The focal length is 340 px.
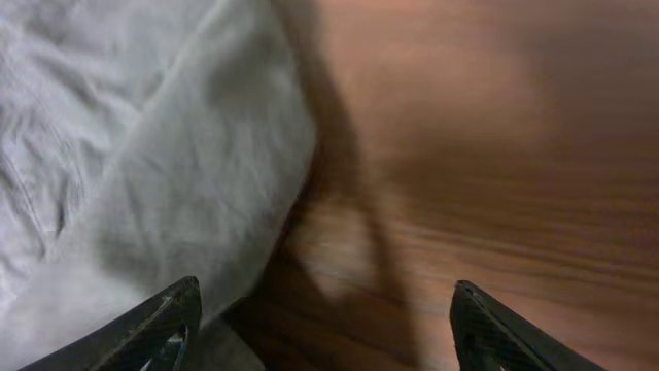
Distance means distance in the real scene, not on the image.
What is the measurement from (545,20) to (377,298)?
168 millimetres

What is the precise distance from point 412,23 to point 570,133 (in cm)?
10.1

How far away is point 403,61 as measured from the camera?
186 mm

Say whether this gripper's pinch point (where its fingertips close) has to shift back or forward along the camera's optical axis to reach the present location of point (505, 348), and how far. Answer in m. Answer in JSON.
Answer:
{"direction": "back", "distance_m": 0.026}

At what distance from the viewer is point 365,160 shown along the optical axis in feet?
0.593

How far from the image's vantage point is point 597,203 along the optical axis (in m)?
0.151

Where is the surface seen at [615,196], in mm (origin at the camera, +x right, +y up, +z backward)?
(131, -6, -150)

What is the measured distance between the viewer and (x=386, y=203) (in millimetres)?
174

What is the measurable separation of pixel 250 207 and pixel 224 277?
37 mm

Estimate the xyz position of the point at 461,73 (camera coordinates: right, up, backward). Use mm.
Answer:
(72, 59, -177)

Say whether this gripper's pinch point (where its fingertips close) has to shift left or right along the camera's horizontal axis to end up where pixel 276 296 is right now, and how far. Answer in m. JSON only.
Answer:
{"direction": "left", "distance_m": 0.026}

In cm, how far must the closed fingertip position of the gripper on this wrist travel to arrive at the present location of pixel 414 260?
8.3

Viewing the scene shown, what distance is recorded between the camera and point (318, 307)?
6.75 inches

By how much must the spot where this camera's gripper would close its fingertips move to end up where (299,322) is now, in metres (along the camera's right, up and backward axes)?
(-0.014, -0.036, -0.078)

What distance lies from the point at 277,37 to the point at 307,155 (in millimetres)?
72

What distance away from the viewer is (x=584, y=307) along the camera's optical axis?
0.144 metres

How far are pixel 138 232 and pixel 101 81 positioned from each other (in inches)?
5.32

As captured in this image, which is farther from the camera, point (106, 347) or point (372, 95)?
point (372, 95)

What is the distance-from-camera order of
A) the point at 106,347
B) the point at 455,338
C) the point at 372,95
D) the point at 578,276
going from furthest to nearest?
the point at 372,95 → the point at 578,276 → the point at 455,338 → the point at 106,347

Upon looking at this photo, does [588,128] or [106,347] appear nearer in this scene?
[106,347]

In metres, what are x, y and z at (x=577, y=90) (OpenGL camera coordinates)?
(0.123, 0.046, -0.162)

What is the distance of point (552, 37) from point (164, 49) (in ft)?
0.764

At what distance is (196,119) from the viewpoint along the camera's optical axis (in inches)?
6.86

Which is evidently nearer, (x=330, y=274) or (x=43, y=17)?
(x=330, y=274)

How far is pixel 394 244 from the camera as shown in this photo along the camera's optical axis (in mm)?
169

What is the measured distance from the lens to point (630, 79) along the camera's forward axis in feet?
0.516

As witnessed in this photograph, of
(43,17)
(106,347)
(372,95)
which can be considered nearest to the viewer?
(106,347)
